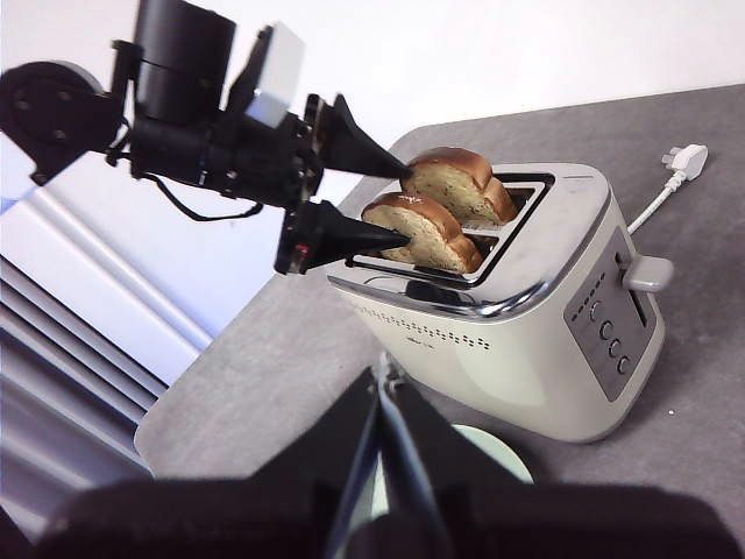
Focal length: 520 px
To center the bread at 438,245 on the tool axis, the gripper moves 44 mm right and 52 mm down.
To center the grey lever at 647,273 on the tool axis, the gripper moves 184 mm right and 57 mm down.
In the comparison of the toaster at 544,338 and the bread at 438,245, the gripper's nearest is the toaster.
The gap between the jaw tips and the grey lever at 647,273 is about 306 mm.
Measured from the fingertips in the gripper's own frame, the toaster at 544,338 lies 107 mm right, 91 mm down and 206 mm forward.
